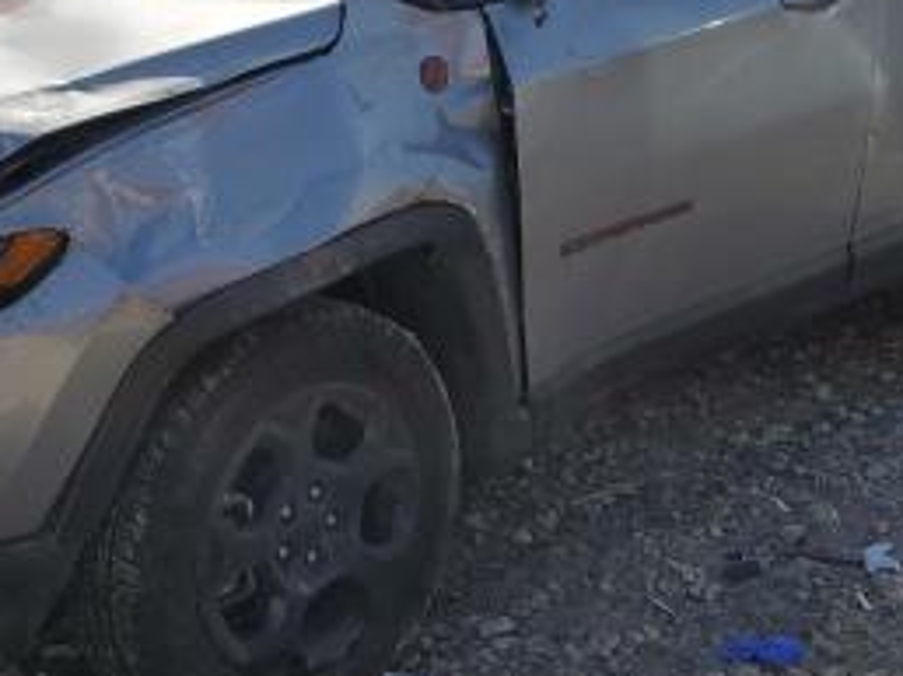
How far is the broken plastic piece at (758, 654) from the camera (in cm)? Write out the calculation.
Edges: (720, 652), (808, 652)
Real size ≈ 16.2 cm
Apparent size = 808 - 720 = 88 px
Focal length ≈ 1740 px
Depth = focal length * real size / apparent size = 1740 * 16.2 / 88 = 320.3 cm
